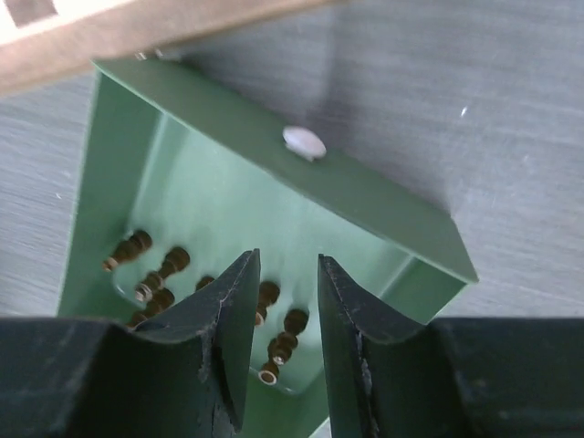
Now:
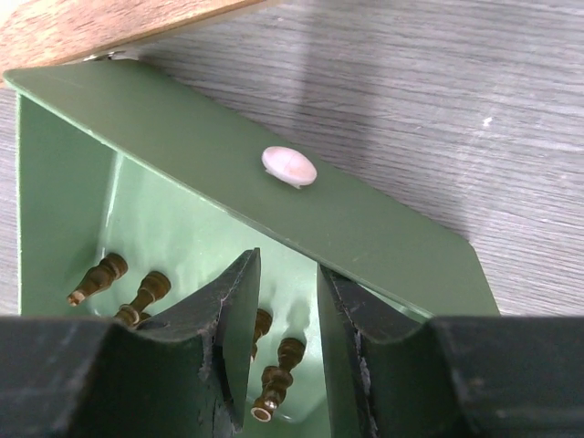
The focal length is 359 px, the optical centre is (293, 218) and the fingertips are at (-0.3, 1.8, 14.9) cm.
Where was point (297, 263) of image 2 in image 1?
[304, 238]
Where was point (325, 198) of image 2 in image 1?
[333, 171]
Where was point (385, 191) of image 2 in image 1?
[381, 170]
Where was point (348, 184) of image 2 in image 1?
[350, 162]
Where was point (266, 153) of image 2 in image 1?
[286, 129]
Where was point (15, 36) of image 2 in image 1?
[86, 36]
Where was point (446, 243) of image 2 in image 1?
[431, 216]
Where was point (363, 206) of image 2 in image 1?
[362, 178]
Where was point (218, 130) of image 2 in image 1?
[247, 115]
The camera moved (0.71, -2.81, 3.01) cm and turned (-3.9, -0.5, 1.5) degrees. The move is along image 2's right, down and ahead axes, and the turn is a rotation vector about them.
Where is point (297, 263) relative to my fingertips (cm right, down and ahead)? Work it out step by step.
Match in image 1: (304, 238)
Lens distortion: small
Without the rotation = (304, 238) rotated by (3.9, 0.5, -1.5) degrees = (307, 213)
Parallax in y = 213 - 263 = -50 px
Pixels from centre = 213 - 218 = -5 px
Depth = (focal length * move down - pixels from centre * move ahead) / parallax = (359 * (-2.81) - (-5) * 3.01) / (-50) = (-1008.79 - (-15.05)) / (-50) = -993.74 / (-50) = 19.9 cm
Right of the camera = (x - centre x) * depth / focal length = (297 - 293) * 19.9 / 359 = 0.2 cm
Down from the camera = (y - centre y) * depth / focal length = (263 - 218) * 19.9 / 359 = 2.5 cm
From the fingertips = (right, down, depth) - fingertips = (0.2, 2.5, 19.9) - (-0.3, 1.8, 14.9) = (0.5, 0.7, 5.0) cm
Is that point where the fingertips would close? no
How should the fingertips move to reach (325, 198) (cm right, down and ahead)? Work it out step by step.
Match in image 1: (333, 171)
Lens distortion: small
Without the rotation = (333, 171) rotated by (3.9, 0.5, -1.5) degrees = (335, 145)
Parallax in y = 145 - 198 = -53 px
Pixels from centre = 145 - 218 = -73 px
Depth = (focal length * move down - pixels from centre * move ahead) / parallax = (359 * (-2.81) - (-73) * 3.01) / (-53) = (-1008.79 - (-219.73)) / (-53) = -789.06 / (-53) = 14.9 cm
Right of the camera = (x - centre x) * depth / focal length = (325 - 293) * 14.9 / 359 = 1.3 cm
Down from the camera = (y - centre y) * depth / focal length = (198 - 218) * 14.9 / 359 = -0.8 cm
From the fingertips = (right, down, depth) - fingertips = (1.3, -0.8, 14.9) - (-0.3, 1.8, 14.9) = (1.6, -2.6, 0.0) cm
Is that point where the fingertips would close? no
